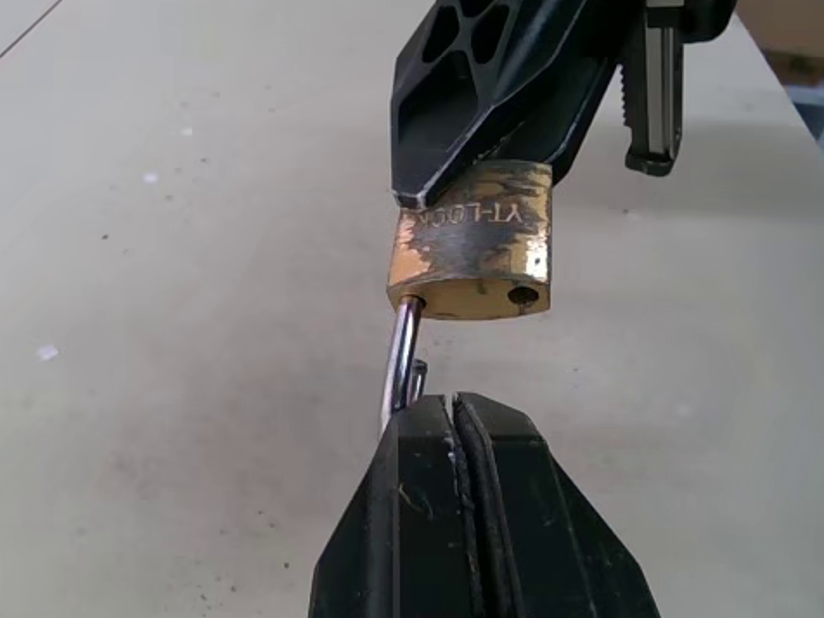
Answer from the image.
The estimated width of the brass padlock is 24 mm.
